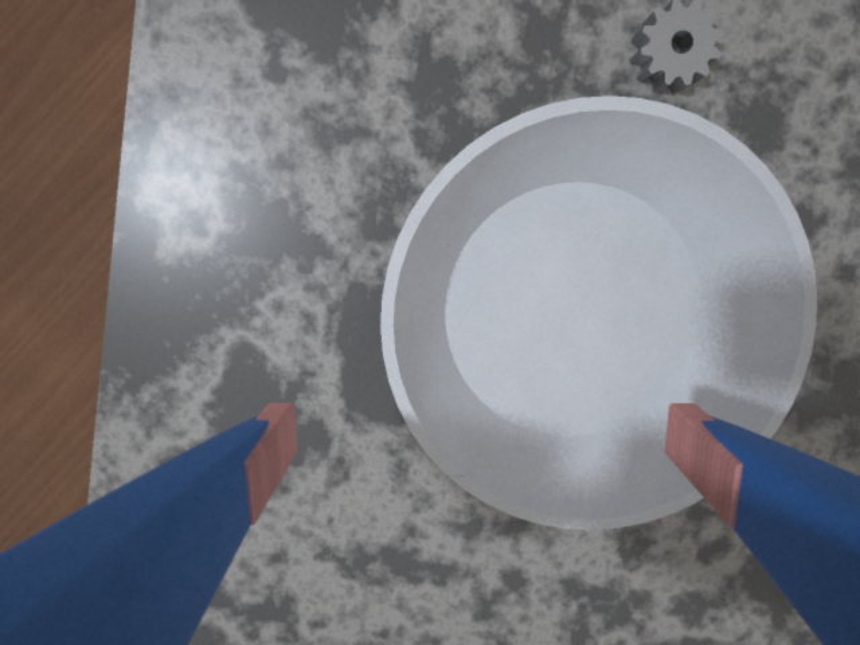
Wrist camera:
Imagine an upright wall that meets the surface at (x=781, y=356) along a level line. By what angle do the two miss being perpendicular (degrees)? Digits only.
66
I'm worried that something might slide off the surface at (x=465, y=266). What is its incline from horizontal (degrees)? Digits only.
0
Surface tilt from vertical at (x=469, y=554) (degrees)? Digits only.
90
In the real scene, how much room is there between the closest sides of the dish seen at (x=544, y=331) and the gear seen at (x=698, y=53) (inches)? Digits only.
1.0
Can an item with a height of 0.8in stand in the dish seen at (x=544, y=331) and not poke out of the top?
yep
